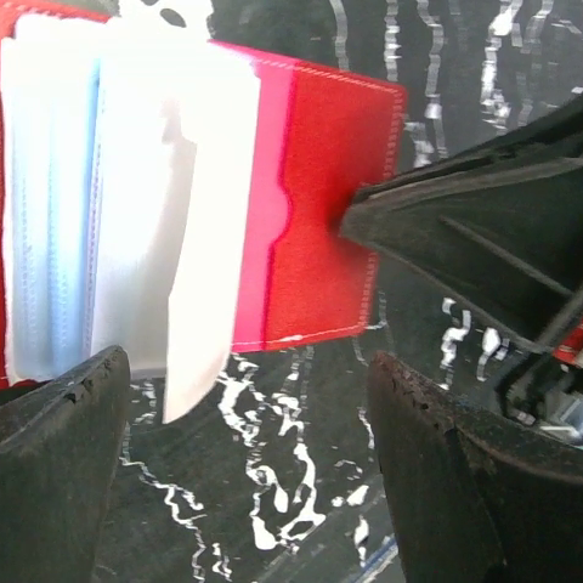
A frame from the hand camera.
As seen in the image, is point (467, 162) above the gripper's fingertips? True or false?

true

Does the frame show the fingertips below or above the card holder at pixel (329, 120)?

below

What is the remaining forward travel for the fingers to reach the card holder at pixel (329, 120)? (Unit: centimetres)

approx. 8.9 cm

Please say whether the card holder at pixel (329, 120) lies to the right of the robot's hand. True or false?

true

